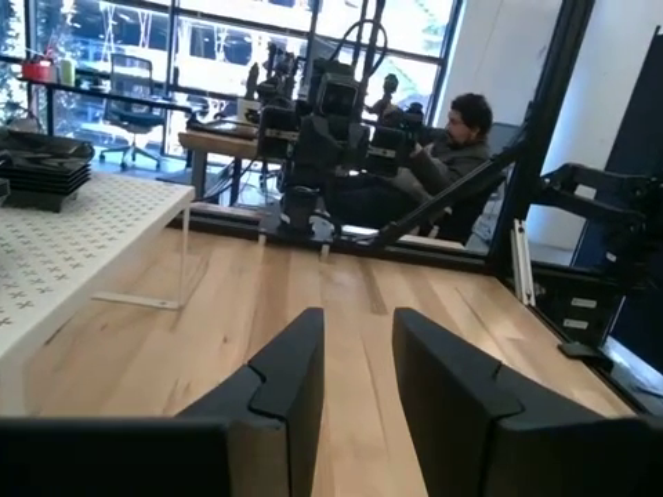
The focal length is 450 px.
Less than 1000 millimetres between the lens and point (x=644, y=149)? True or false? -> False.
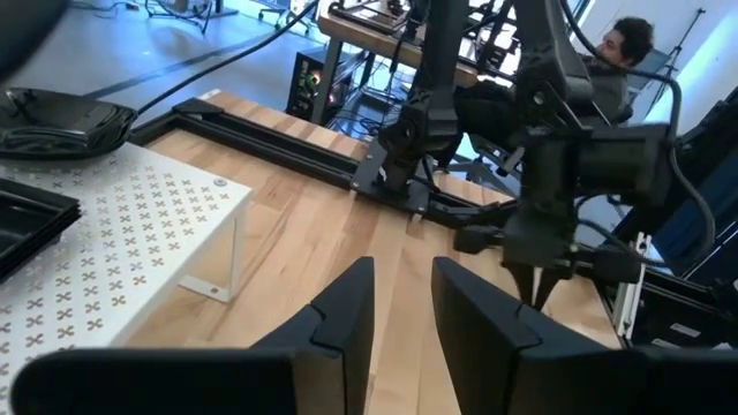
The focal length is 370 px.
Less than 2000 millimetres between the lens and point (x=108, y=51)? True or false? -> False.
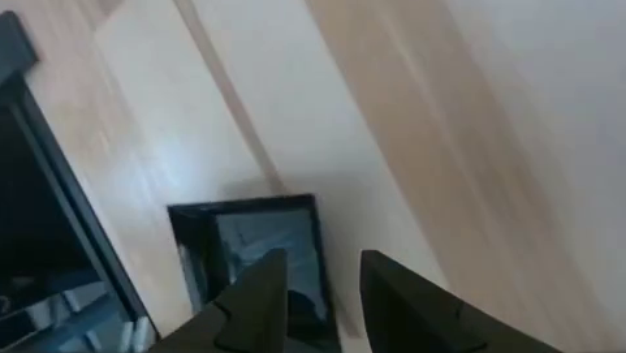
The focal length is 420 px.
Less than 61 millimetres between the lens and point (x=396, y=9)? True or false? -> False.
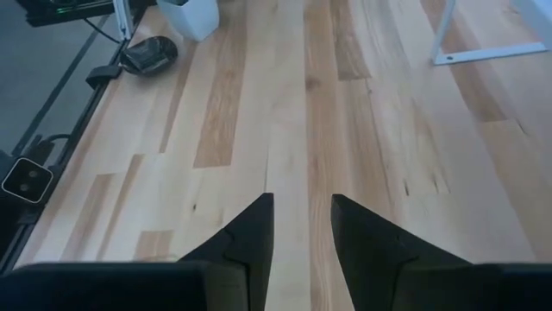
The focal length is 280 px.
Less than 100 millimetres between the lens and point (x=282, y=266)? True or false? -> False.
